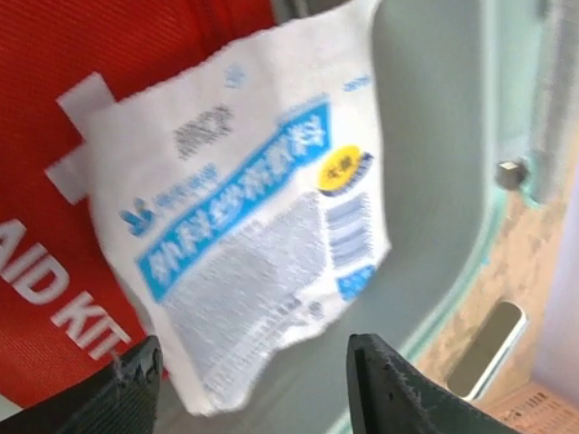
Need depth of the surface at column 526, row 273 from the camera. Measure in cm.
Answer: Depth: 55.6 centimeters.
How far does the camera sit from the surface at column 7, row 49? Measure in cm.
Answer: It's 11.6 centimeters away.
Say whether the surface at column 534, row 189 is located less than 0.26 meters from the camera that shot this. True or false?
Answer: True.
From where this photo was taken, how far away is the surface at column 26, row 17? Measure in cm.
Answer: I'd estimate 11.6 centimeters.
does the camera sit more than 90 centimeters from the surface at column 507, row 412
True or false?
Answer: False.
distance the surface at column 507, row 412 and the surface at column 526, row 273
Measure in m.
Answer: About 0.273 meters, straight-line.
